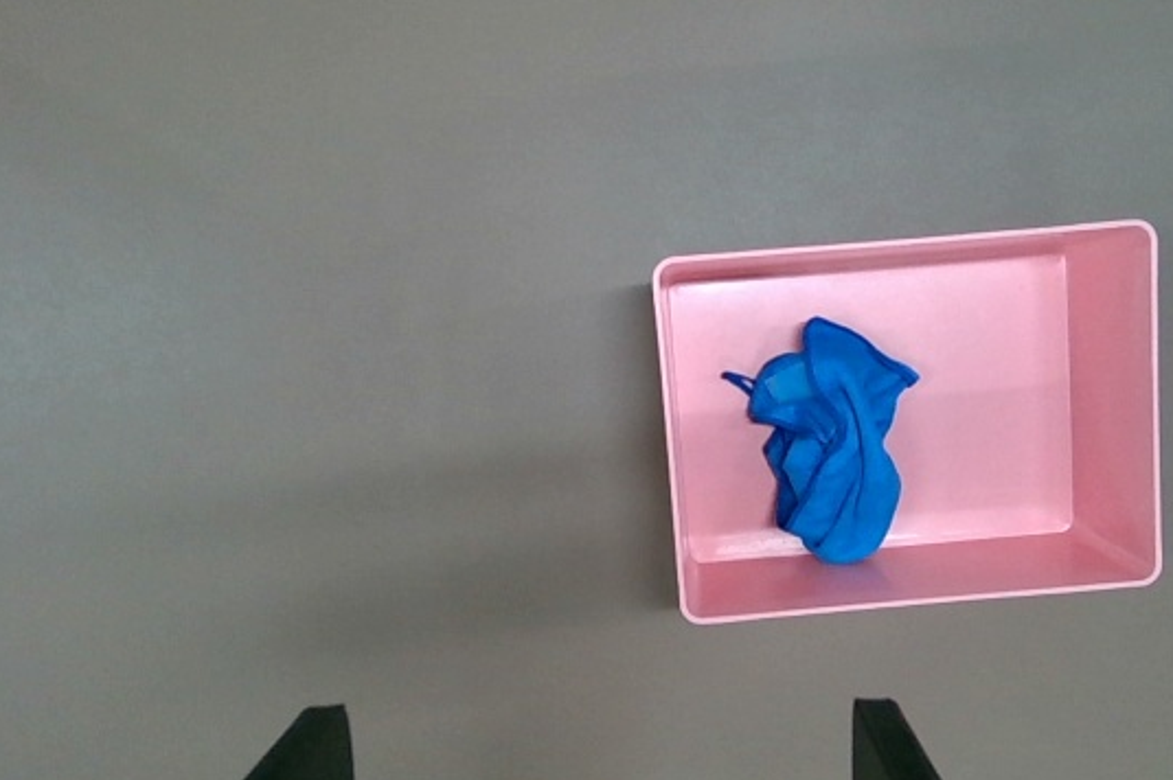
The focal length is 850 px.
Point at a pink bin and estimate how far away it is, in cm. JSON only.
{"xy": [917, 592], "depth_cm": 58.0}
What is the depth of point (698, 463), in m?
0.650
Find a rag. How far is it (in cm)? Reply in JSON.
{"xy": [829, 454], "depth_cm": 61.9}
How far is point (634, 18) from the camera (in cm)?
61.0
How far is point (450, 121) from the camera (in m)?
0.620
